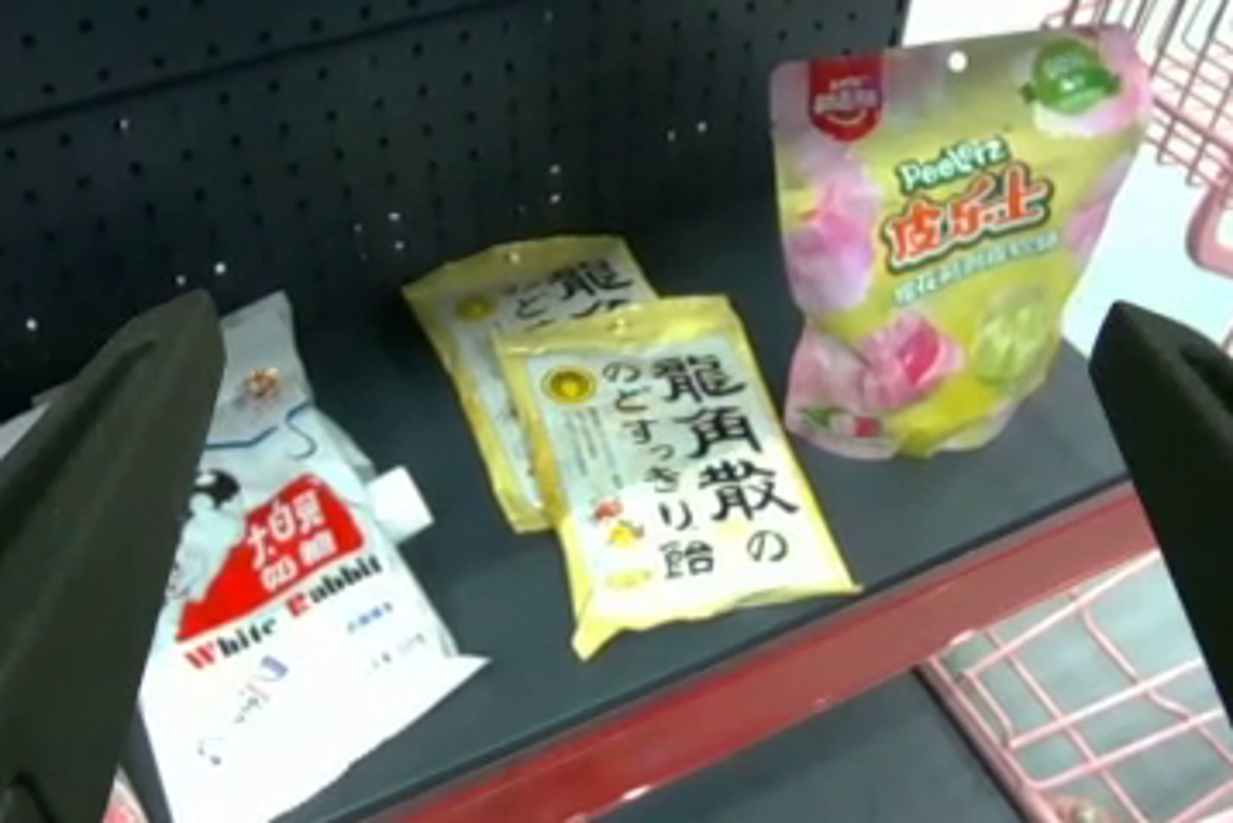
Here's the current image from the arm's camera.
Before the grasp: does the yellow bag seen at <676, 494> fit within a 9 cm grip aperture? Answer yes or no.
no
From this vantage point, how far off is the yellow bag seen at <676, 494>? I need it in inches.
approximately 20.8 in
